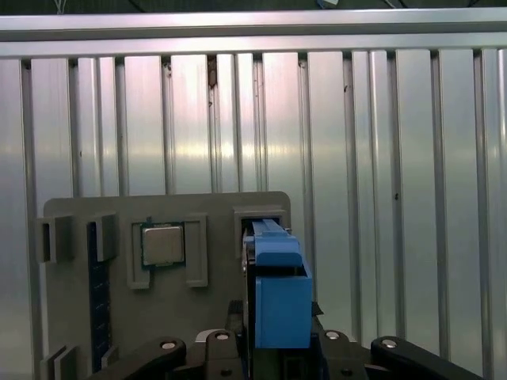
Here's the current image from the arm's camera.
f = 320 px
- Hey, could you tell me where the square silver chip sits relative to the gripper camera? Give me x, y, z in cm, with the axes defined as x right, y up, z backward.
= (-7.2, -3.9, -25.5)
